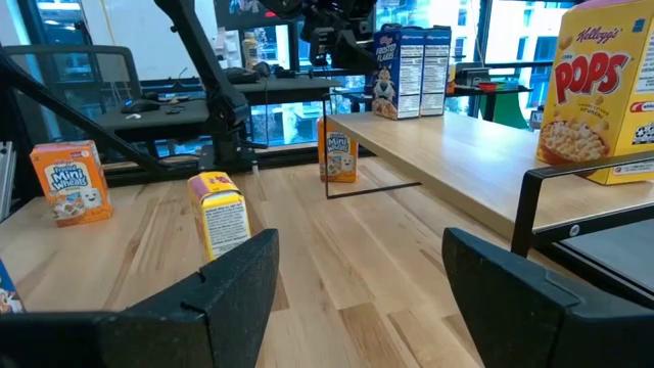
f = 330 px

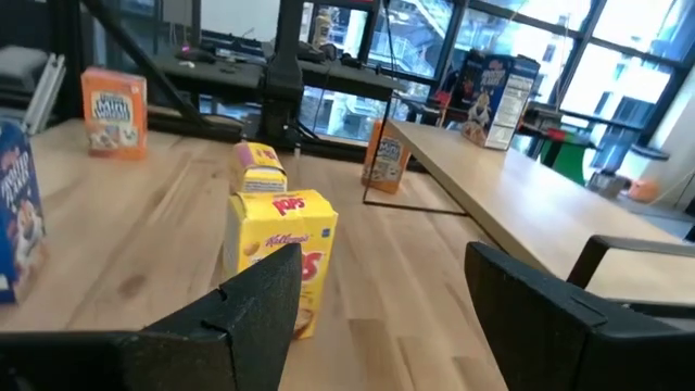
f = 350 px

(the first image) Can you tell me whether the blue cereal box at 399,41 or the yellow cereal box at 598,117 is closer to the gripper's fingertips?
yellow cereal box
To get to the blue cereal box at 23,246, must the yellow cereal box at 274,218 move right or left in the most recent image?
left
